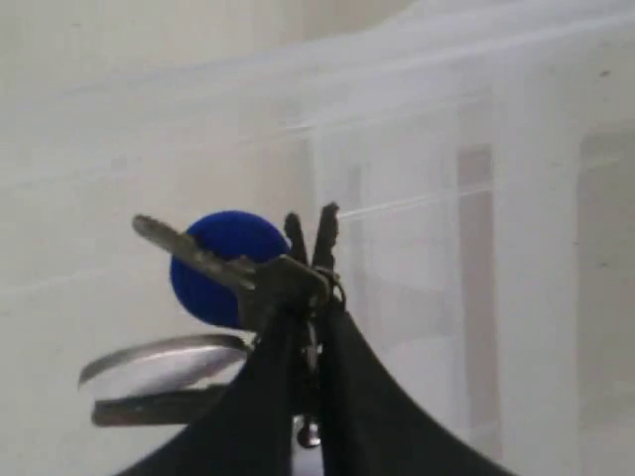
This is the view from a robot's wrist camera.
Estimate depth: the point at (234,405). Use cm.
approx. 7.7cm

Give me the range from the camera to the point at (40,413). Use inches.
approx. 8.9in

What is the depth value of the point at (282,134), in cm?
approx. 26.0cm

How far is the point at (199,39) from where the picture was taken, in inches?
approx. 9.6in

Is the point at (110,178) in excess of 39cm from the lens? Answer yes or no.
no

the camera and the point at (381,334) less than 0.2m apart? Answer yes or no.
no

